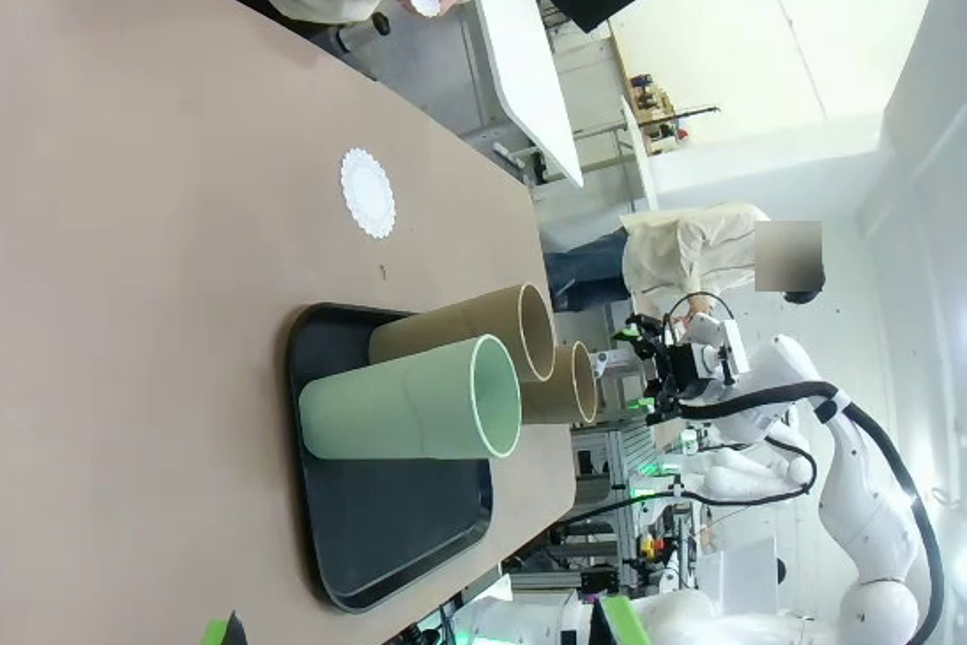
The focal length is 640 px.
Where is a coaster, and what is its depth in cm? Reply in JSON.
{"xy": [368, 195], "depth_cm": 63.8}
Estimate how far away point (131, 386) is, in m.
0.372
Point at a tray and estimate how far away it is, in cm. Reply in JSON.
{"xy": [386, 545], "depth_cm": 58.1}
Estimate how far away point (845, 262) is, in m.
4.113
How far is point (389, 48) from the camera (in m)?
2.594
